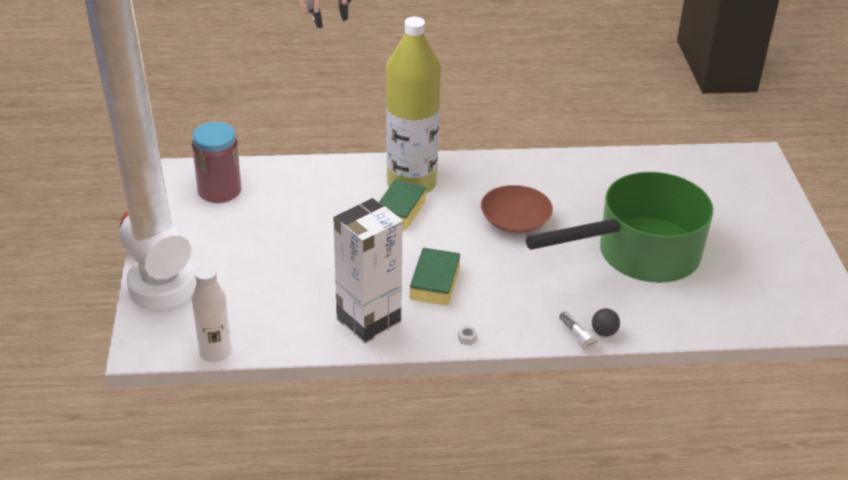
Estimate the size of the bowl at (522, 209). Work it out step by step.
Physical size ≈ 11.8 cm
Opposite edges: (481, 209), (552, 209)
Size in the image = 552 - 481 = 71 px
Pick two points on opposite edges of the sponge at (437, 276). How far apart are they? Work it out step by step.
Physical size ≈ 6.5 cm
Opposite edges: (414, 273), (455, 279)
Size in the image = sqrt((455 - 414)^2 + (279 - 273)^2) = 41 px
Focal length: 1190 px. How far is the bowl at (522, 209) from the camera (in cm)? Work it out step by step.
Depth = focal length * physical size / size in the image = 1190 * 11.8 / 71 = 197.8 cm
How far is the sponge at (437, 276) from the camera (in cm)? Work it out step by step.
Depth = focal length * physical size / size in the image = 1190 * 6.5 / 41 = 188.7 cm
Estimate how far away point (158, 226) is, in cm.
172.5
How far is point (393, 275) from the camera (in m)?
1.71
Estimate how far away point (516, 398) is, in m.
2.88
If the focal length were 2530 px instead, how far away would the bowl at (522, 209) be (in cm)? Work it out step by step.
Depth = focal length * physical size / size in the image = 2530 * 11.8 / 71 = 420.5 cm
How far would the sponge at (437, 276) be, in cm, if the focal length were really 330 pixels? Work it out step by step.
Depth = focal length * physical size / size in the image = 330 * 6.5 / 41 = 52.3 cm
